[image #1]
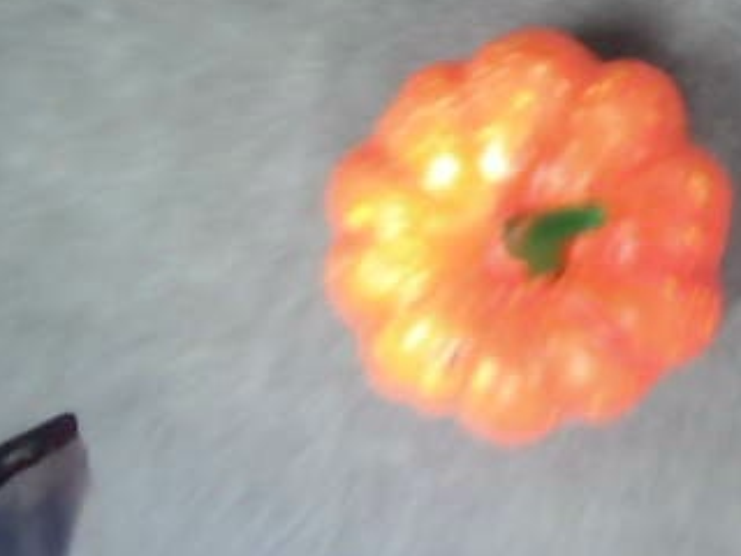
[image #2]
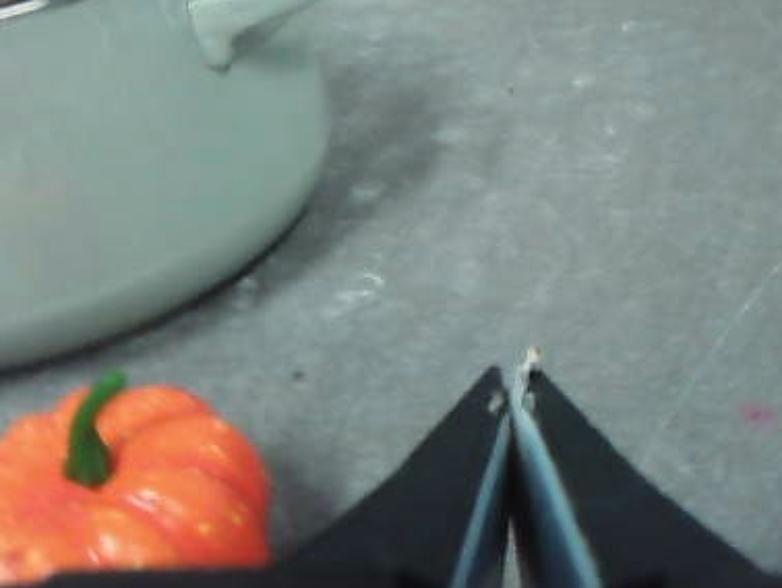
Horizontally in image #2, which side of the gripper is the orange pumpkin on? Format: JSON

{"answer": "left"}

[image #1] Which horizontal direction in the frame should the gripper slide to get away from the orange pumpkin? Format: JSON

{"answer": "left"}

